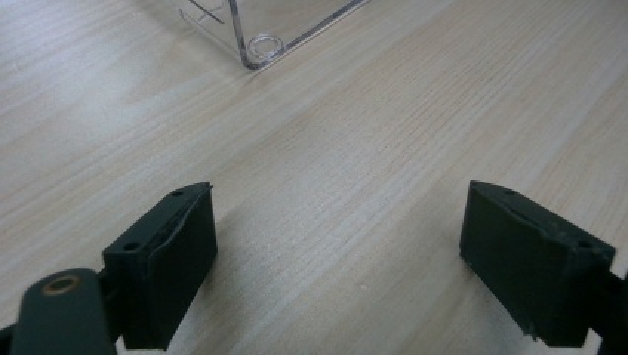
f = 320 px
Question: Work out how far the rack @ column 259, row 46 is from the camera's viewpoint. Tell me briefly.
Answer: Maybe 15.2 centimeters.

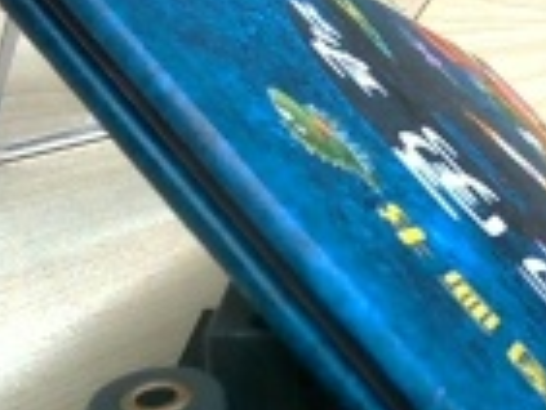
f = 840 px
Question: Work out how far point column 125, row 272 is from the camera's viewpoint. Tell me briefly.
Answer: Maybe 21.5 centimeters.

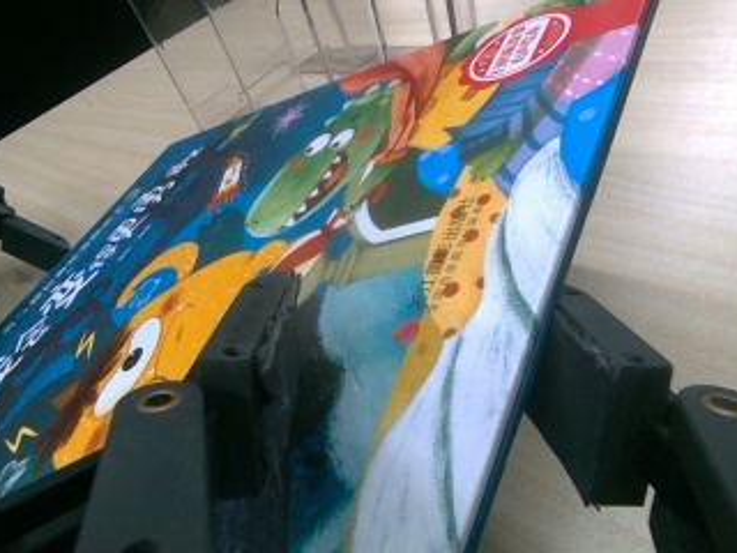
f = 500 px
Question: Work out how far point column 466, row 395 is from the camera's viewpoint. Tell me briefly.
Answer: Maybe 7.7 centimeters.

